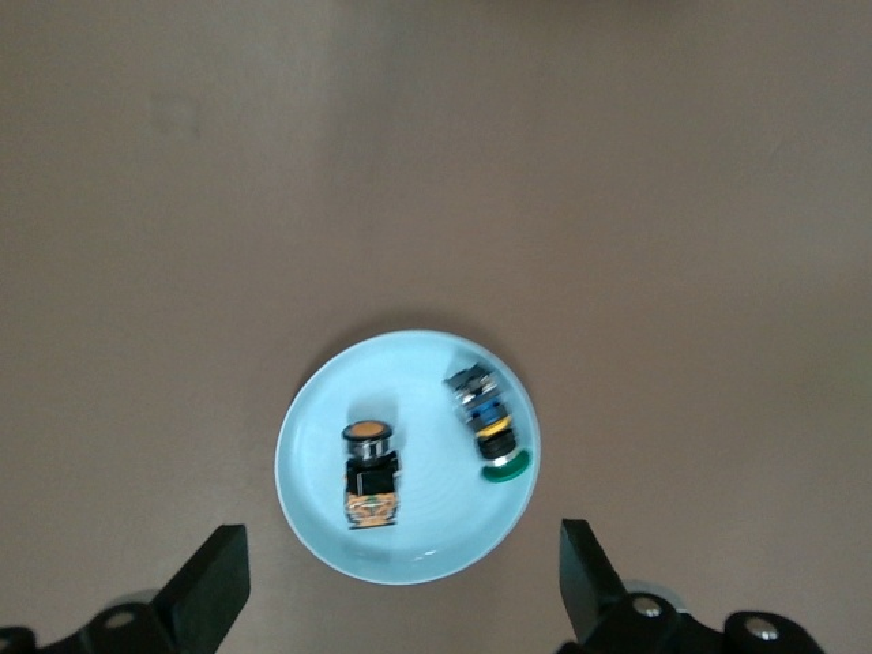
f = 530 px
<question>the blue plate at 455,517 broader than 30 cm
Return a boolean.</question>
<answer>False</answer>
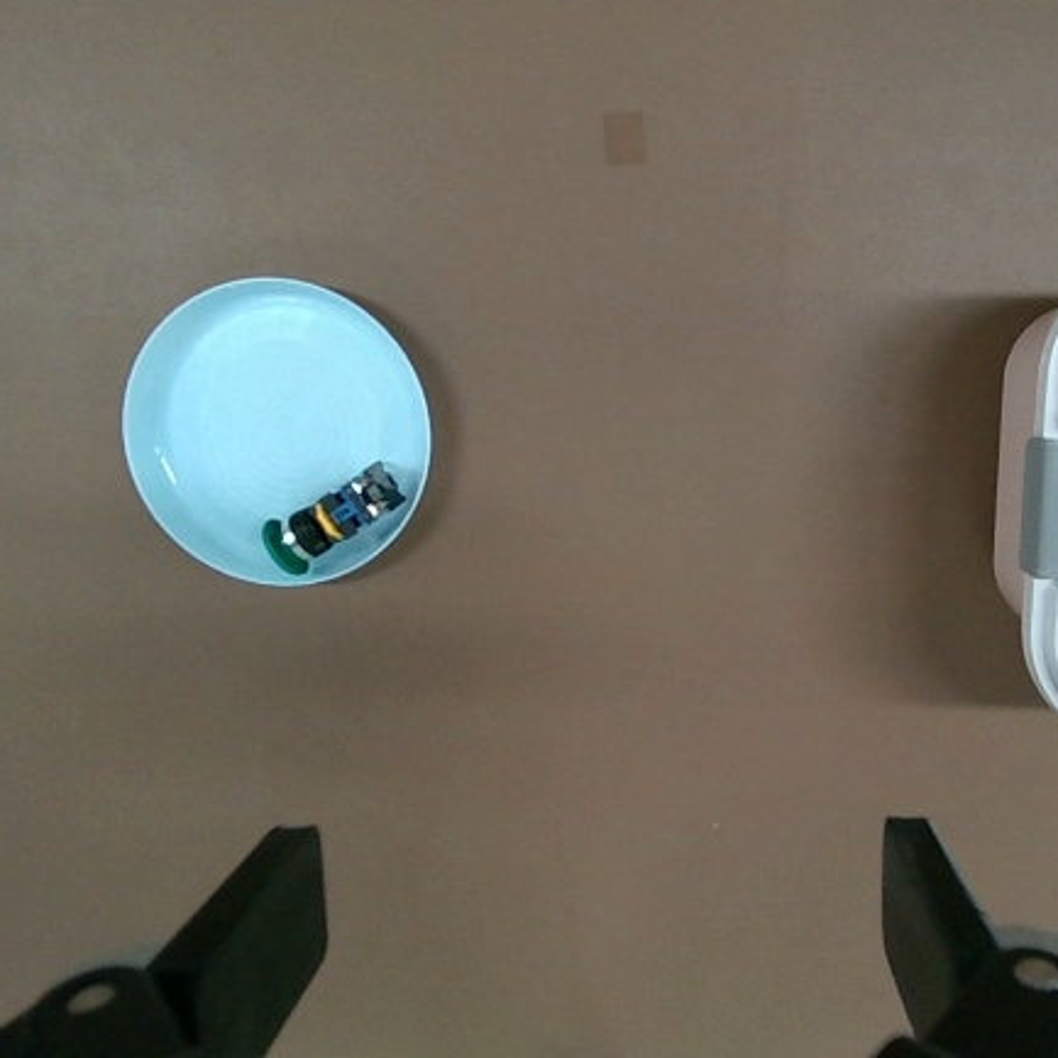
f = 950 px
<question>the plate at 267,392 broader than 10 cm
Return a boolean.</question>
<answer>True</answer>
